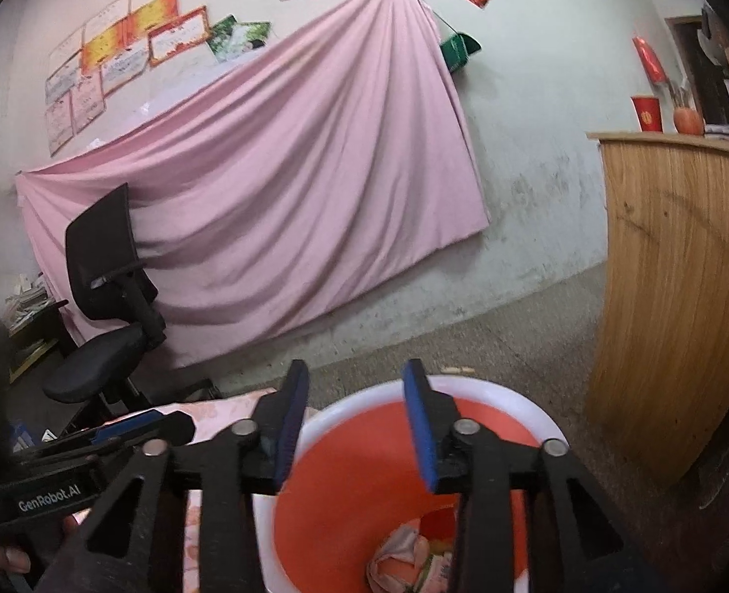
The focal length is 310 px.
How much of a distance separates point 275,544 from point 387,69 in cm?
118.4

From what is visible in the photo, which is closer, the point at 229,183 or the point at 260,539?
the point at 260,539

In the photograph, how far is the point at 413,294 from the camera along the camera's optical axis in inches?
46.77

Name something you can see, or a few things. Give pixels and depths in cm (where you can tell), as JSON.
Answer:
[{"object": "wooden cabinet", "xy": [675, 286]}, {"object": "pink sheet", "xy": [284, 201], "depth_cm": 95.8}, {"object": "orange bin", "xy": [398, 498], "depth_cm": 37.0}]

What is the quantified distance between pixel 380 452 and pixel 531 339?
0.930 m

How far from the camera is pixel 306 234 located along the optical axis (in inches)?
39.48

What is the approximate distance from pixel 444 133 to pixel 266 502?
1092 mm

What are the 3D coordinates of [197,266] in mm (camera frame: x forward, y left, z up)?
(976, 600, 109)

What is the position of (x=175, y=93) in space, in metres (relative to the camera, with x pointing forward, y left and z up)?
(0.773, 0.691, 0.750)

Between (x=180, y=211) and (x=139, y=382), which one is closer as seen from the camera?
(x=180, y=211)

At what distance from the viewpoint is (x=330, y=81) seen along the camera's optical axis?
83.2 centimetres

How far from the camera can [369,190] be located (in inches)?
38.31

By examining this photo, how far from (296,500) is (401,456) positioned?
0.144 metres

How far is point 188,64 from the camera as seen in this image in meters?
0.739

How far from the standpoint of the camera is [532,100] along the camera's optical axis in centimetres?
97.1

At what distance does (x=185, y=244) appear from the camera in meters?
0.921

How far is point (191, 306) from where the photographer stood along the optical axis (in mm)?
981

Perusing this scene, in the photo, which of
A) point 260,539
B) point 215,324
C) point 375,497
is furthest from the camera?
point 215,324
